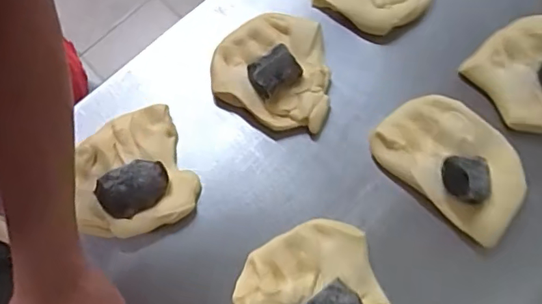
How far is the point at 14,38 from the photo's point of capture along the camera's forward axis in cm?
32.8

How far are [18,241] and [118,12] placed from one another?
1.218 m

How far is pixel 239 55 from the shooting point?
1.833 ft

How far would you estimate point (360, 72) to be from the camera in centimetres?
57.6

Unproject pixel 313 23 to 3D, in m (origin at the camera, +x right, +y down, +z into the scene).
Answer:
(0.048, -0.146, 0.561)

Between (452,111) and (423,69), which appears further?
(423,69)

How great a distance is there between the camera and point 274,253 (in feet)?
1.637

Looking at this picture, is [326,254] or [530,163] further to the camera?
[530,163]

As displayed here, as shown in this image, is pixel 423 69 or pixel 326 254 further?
pixel 423 69

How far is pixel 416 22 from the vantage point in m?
0.575

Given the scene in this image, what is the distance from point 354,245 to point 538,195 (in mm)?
222

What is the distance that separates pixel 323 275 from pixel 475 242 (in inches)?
6.31

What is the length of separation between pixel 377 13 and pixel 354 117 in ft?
0.408

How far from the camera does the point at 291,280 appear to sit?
1.625ft

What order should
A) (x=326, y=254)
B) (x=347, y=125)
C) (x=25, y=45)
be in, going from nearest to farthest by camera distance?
1. (x=25, y=45)
2. (x=326, y=254)
3. (x=347, y=125)

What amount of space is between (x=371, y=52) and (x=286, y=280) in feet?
0.908

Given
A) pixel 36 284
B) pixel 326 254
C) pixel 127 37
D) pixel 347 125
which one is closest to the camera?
pixel 36 284

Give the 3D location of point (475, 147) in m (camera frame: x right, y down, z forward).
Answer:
(0.211, -0.005, 0.523)

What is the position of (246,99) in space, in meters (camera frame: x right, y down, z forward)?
(-0.026, -0.057, 0.530)

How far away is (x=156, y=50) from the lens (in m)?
0.577

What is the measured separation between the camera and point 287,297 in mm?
491

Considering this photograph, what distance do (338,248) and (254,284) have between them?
0.089 metres

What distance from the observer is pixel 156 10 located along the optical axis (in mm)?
1513
